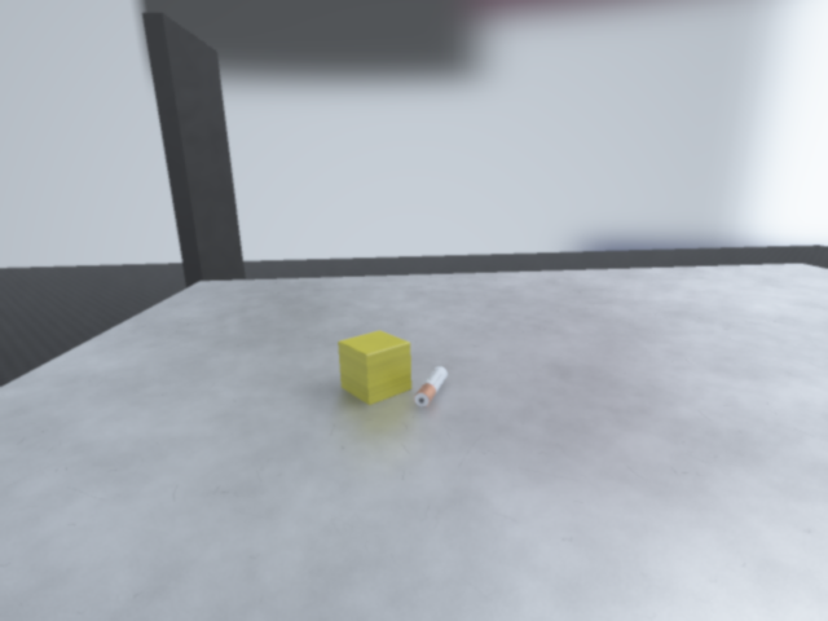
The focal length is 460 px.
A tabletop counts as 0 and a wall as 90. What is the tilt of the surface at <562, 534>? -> 0 degrees
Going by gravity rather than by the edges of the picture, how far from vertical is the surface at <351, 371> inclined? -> 0 degrees
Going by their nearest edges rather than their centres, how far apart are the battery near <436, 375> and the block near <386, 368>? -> 0.9cm
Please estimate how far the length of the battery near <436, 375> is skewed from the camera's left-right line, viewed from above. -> 71 degrees
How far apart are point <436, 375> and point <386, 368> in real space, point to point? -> 3.8cm
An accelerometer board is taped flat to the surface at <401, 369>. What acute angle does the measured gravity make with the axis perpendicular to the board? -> 90 degrees
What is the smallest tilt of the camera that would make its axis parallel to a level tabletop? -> 16 degrees
